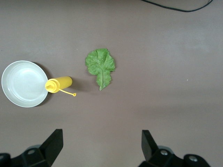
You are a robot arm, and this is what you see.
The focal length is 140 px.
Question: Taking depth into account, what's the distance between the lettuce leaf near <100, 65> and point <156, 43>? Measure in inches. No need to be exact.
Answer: About 10 in

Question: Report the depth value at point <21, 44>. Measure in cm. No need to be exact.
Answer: About 56 cm

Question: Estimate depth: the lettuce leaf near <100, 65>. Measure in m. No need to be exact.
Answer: About 0.55 m

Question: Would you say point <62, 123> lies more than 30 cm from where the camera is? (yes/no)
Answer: Yes

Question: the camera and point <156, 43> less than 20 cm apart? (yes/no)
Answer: No

